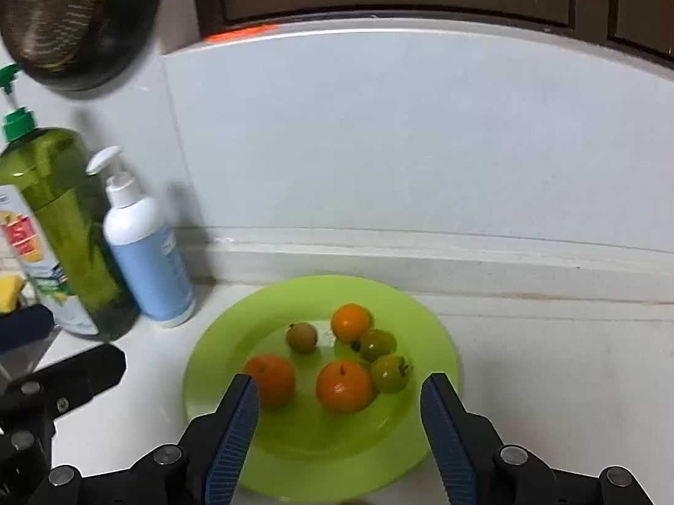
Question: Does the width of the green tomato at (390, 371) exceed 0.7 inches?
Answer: yes

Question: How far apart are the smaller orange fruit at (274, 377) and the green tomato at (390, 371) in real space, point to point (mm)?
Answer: 87

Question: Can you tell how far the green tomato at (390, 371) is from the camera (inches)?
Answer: 10.9

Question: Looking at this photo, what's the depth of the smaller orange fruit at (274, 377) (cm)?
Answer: 27.3

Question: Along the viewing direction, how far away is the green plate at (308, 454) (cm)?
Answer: 25.1

